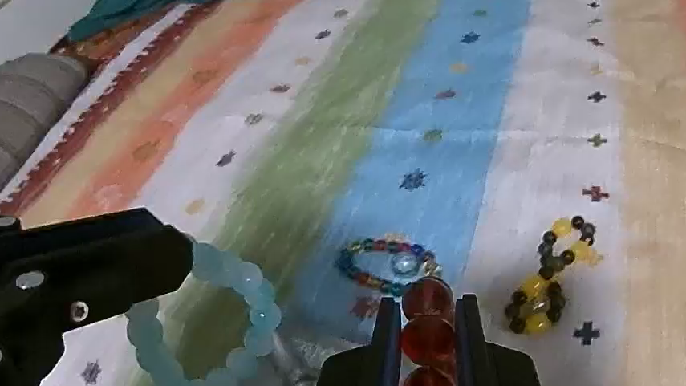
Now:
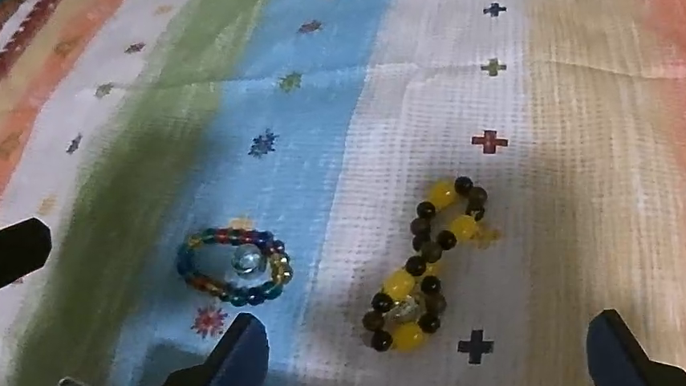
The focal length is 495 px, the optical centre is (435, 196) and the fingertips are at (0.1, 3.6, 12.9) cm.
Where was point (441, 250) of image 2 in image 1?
[564, 264]
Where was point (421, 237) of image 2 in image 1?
[546, 255]
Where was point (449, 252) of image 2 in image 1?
[569, 266]
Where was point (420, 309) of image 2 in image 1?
[546, 304]
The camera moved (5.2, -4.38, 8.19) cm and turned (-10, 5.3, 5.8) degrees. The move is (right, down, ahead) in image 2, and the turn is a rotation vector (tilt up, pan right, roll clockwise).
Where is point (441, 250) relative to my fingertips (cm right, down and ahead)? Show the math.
Match in image 1: (564, 264)
Lens distortion: small
Without the rotation = (564, 264) rotated by (10, -5.3, -5.8) degrees = (517, 166)
Shift in y = 166 − 250 = -84 px
Pixels from centre = 166 − 196 = -30 px
Depth = (focal length × move down − pixels from centre × move ahead) / shift = (495 × (-4.38) − (-30) × 8.19) / (-84) = (-2168.1 − (-245.7)) / (-84) = -1922.4 / (-84) = 22.9 cm
Right of the camera = (x − centre x) × depth / focal length = (441 − 435) × 22.9 / 495 = 0.3 cm
Down from the camera = (y − centre y) × depth / focal length = (250 − 196) × 22.9 / 495 = 2.5 cm
Offset = (right, down, depth) − fingertips = (0.3, 2.5, 22.9) − (0.1, 3.6, 12.9) = (0.2, -1.1, 10.0) cm
Would the fingertips close on that exact spot? no
